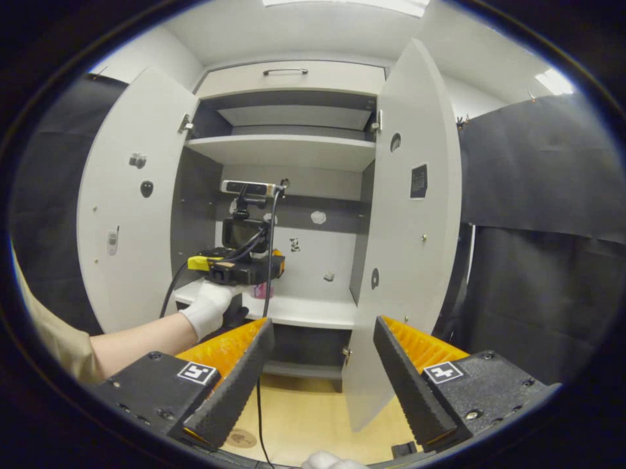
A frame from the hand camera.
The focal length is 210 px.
Quick one: depth of the white two-door cabinet near (287,146)? Answer: The distance between the lens and the white two-door cabinet near (287,146) is 47.4 centimetres.
Order the surface at (220,237) and the surface at (429,161) by distance to the camera: which is closest? Answer: Comparing how far the surface at (220,237) and the surface at (429,161) are from the camera, the nearer is the surface at (429,161).
i need the depth for the surface at (407,273) Answer: The surface at (407,273) sits 21.5 centimetres from the camera.
Looking at this photo, what's the depth of the surface at (370,256)? Answer: The depth of the surface at (370,256) is 39.2 centimetres.
Which has the lower depth value, the surface at (162,242) or the surface at (413,204)? Answer: Between the surface at (162,242) and the surface at (413,204), the one that comes first in depth is the surface at (413,204).
Compute the depth of the surface at (152,217) in camera coordinates. Answer: The surface at (152,217) appears at a camera distance of 35.3 centimetres.
